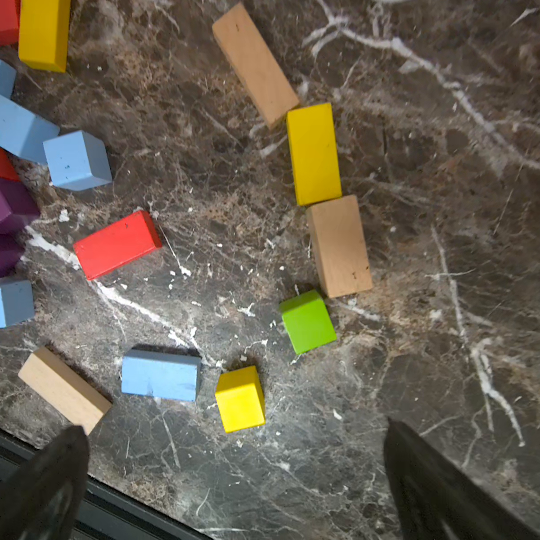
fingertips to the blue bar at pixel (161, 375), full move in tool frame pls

Left 0.058 m, down 0.087 m, forward 0.113 m.

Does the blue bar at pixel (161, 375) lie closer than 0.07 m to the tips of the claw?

No.

